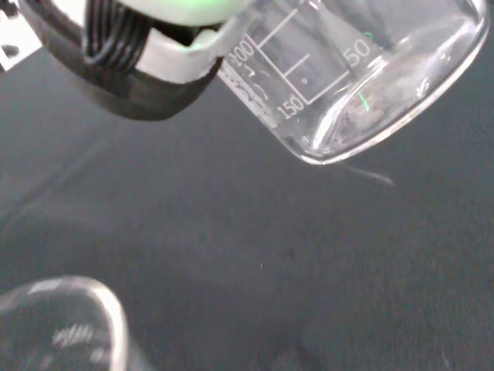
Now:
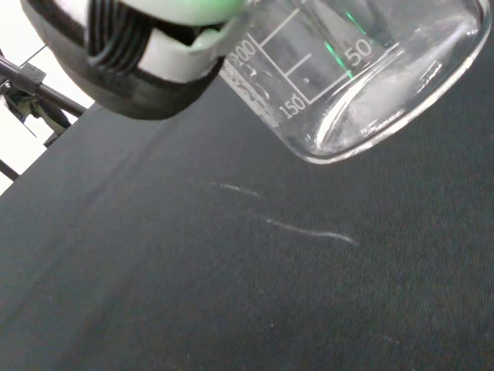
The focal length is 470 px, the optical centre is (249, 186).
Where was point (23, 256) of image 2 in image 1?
[68, 133]
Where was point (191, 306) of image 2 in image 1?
[262, 200]
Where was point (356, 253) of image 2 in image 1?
[396, 188]
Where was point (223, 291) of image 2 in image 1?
[289, 195]
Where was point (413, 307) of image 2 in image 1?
[436, 226]
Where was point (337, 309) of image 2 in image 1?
[383, 219]
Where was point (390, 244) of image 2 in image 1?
[422, 187]
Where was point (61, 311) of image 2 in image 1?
[131, 185]
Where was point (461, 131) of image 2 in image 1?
[475, 126]
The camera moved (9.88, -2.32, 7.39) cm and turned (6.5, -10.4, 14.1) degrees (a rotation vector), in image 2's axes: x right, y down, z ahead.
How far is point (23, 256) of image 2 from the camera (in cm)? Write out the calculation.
Match in image 1: (68, 133)
Lens distortion: small
Corrected for the turn = (68, 133) rotated by (-6.5, 10.4, -14.1) degrees = (159, 221)
Shift in x = 159 - 23 = 136 px
Pixels from centre = 159 - 249 = -90 px
Depth = (focal length * move right - pixels from centre * move ahead) / shift = (470 * 9.88 - (-90) * 7.39) / 136 = (4643.6 - (-665.1)) / 136 = 5308.7 / 136 = 39.0 cm
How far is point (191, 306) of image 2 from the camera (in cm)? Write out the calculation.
Match in image 1: (262, 200)
Lens distortion: small
Corrected for the turn = (262, 200) rotated by (-6.5, 10.4, -14.1) degrees = (358, 240)
Shift in x = 358 - 191 = 167 px
Pixels from centre = 358 - 249 = 109 px
Depth = (focal length * move right - pixels from centre * move ahead) / shift = (470 * 9.88 - 109 * 7.39) / 167 = (4643.6 - 805.51) / 167 = 3838.09 / 167 = 23.0 cm
